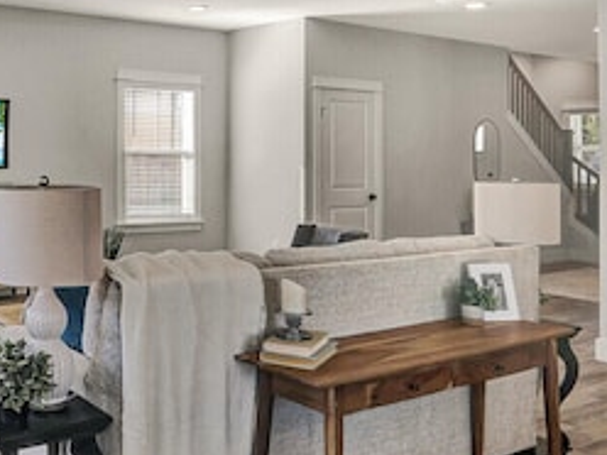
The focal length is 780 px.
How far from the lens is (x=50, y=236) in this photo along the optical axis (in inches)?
84.8

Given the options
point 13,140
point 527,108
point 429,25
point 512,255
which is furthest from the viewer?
point 527,108

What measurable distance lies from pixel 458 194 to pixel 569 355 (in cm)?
569

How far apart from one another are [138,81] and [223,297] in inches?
219

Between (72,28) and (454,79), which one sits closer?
(72,28)

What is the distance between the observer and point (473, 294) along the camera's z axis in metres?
3.24

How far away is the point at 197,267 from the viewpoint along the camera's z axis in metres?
2.48

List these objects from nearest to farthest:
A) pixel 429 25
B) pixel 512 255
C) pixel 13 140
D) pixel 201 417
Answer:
pixel 201 417 → pixel 512 255 → pixel 13 140 → pixel 429 25

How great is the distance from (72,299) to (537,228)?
85.9 inches

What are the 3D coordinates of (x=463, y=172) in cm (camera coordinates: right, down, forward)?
(173, -67, 950)

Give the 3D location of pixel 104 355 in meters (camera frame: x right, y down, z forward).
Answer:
(-0.62, 0.40, 2.40)

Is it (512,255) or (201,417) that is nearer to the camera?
(201,417)

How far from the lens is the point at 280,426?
2.68m

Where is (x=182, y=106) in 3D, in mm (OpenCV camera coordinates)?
(-1294, -1293, 8168)

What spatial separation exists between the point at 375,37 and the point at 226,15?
5.74 ft

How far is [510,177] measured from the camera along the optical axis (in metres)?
10.2

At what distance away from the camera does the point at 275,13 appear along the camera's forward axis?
740cm

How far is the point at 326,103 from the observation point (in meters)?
7.94

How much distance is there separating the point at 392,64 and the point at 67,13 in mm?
3520

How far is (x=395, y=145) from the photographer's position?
8.69 meters

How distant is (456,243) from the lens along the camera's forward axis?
11.2 feet

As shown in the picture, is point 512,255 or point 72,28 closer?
point 512,255

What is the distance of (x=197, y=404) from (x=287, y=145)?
563 centimetres
